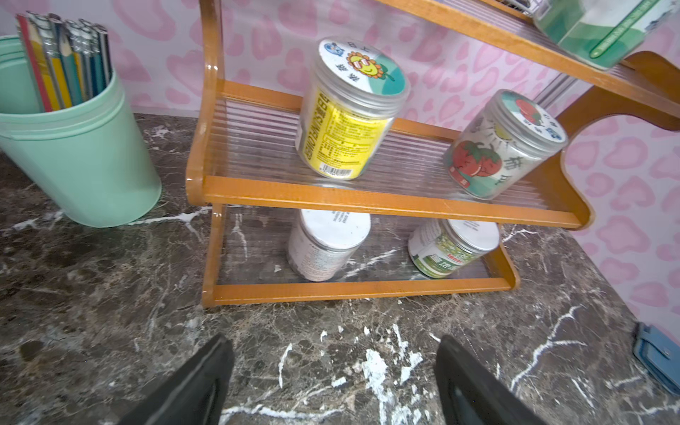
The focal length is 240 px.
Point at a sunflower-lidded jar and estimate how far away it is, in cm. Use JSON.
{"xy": [355, 98], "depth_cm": 17.2}
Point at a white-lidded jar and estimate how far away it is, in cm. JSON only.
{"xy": [329, 233], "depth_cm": 24.7}
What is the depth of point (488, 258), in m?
0.45
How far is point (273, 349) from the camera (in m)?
0.28
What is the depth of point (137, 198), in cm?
29.3
